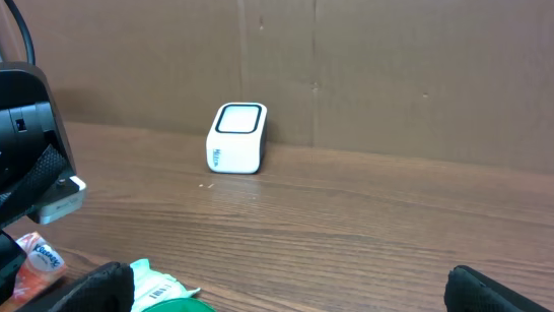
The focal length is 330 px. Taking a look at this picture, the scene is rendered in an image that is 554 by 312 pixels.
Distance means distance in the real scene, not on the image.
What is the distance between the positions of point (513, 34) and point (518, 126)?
0.147 metres

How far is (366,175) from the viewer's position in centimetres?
54.0

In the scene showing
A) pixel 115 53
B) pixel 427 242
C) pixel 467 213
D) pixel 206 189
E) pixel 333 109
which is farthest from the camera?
pixel 115 53

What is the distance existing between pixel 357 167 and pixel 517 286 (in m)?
0.294

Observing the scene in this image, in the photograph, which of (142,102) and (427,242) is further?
(142,102)

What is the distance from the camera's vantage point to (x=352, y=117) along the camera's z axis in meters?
0.608

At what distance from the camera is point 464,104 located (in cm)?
53.3

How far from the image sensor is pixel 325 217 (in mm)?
436

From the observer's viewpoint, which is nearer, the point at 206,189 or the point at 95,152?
the point at 206,189

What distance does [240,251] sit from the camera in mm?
381

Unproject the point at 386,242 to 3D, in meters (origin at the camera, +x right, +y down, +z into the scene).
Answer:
(0.131, 0.103, 0.386)

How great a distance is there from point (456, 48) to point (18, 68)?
54.4 centimetres

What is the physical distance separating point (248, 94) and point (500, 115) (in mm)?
450

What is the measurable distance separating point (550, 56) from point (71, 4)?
35.79 inches

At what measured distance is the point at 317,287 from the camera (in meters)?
0.328

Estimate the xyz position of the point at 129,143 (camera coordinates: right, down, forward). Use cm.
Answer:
(-30.8, -2.5, 70.1)

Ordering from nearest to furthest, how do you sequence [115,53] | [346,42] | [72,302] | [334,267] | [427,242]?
[72,302] → [334,267] → [427,242] → [346,42] → [115,53]

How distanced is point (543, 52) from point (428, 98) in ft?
0.549

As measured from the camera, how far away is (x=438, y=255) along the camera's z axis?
36.1 cm

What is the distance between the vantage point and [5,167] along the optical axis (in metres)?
0.188

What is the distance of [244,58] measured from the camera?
637 mm

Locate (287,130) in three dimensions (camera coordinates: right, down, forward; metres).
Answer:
(0.022, -0.051, 0.665)
